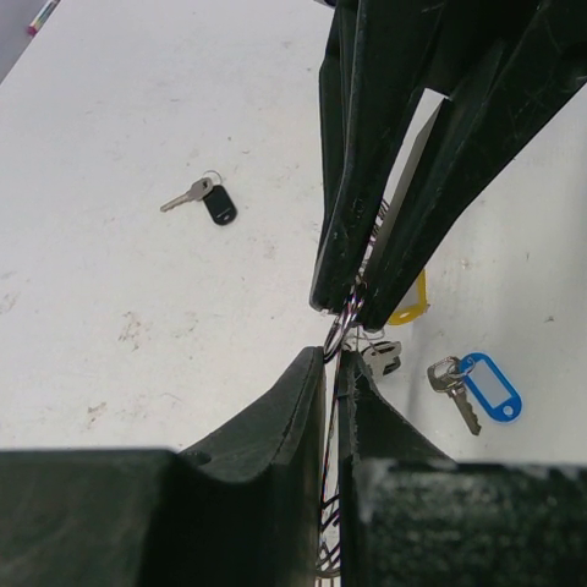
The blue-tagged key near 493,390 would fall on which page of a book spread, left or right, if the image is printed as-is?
Right
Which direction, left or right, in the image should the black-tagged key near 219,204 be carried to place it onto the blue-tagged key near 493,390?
Right
